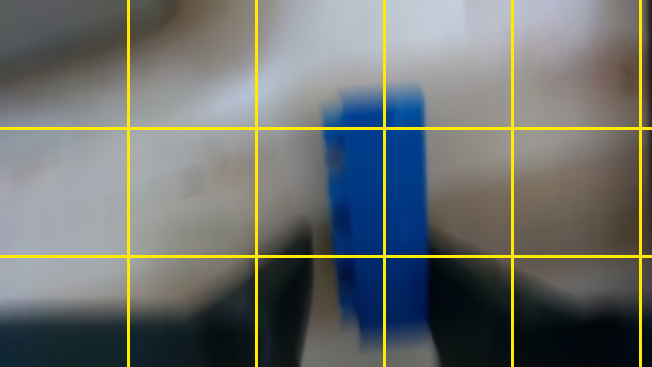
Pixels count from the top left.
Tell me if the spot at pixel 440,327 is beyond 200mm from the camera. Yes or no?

No

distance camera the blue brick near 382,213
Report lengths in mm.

From where the picture was taken, the blue brick near 382,213 is about 85mm away.

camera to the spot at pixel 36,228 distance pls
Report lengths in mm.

From where the picture was taken, the spot at pixel 36,228 is about 114mm away.

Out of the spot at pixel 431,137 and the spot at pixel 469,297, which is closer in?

The nearer to the camera, of the spot at pixel 431,137 and the spot at pixel 469,297, is the spot at pixel 469,297.

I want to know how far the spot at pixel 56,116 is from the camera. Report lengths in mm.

The z-distance from the camera to the spot at pixel 56,116 is 106mm.

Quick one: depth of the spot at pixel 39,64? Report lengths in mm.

Seen from the camera, the spot at pixel 39,64 lies at a depth of 102mm.

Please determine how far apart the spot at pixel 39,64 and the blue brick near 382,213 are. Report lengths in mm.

The spot at pixel 39,64 and the blue brick near 382,213 sit about 115mm from each other.

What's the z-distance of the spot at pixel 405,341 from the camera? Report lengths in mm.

Seen from the camera, the spot at pixel 405,341 lies at a depth of 128mm.

